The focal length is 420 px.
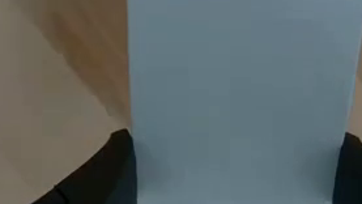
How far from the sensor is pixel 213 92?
0.096 m

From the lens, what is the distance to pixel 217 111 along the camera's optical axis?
98 mm

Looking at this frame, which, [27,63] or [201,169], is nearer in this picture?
[201,169]

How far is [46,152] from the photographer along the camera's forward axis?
169 mm

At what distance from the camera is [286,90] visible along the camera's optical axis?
96 millimetres

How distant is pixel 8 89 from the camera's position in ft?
0.525

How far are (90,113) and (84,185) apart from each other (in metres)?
0.091

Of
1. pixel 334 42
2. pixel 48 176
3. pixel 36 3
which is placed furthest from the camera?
pixel 48 176

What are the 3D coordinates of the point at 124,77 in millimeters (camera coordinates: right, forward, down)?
(-21, 162, -9)

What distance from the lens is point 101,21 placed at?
15.4cm

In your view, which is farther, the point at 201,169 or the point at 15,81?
the point at 15,81

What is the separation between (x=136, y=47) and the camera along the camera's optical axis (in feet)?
0.303

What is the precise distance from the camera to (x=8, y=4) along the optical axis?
0.150 metres

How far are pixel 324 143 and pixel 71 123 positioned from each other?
0.330ft

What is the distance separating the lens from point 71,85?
0.161 m

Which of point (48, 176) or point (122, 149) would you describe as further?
point (48, 176)

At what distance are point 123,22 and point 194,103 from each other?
69 millimetres

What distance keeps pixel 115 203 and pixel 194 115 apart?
30 millimetres

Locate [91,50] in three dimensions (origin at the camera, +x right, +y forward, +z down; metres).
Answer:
(-0.033, 0.157, -0.019)

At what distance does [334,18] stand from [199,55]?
0.030m

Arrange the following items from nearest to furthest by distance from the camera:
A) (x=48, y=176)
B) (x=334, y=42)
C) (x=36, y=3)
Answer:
(x=334, y=42) < (x=36, y=3) < (x=48, y=176)

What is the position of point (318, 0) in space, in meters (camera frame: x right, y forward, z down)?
(0.029, 0.088, -0.021)
